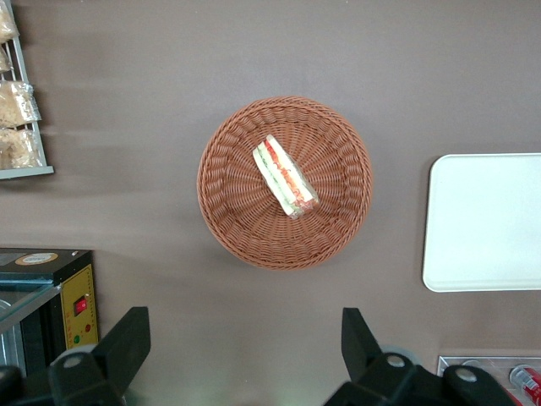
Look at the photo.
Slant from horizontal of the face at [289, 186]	37 deg
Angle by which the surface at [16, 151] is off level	5 deg
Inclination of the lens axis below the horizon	80 deg
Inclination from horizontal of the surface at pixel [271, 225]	1 deg
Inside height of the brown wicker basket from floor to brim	4.7 cm
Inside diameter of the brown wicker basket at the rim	27.4 cm
